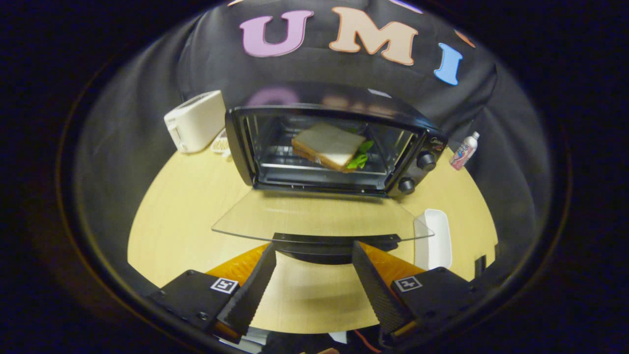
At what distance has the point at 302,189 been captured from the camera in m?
0.295

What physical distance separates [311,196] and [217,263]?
23.6cm

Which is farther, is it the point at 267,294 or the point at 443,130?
the point at 443,130

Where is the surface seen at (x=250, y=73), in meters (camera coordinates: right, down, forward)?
(-0.277, -0.517, 0.459)

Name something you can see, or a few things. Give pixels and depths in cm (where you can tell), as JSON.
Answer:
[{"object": "white rectangular tray", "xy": [435, 236], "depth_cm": 26.3}, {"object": "white pop-up toaster", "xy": [196, 120], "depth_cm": 31.2}, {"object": "black toaster oven", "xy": [418, 142], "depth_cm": 20.3}, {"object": "small bottle", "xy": [464, 149]}]

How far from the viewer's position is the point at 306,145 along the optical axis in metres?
0.269

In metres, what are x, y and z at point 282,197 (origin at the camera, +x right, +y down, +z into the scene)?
(-0.071, 0.032, 0.318)

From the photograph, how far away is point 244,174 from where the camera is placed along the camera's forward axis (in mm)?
265

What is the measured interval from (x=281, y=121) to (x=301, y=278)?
0.412 meters

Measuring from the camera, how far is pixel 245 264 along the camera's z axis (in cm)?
9.5

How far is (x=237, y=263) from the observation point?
0.095 meters

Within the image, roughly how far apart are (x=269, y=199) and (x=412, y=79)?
742 mm

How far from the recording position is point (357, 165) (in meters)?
0.257

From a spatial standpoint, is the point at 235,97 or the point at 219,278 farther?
the point at 235,97

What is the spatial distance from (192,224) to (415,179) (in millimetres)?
447

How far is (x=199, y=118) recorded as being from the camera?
321 mm

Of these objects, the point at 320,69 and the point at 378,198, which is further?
the point at 320,69

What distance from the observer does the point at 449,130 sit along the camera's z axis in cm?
62.4
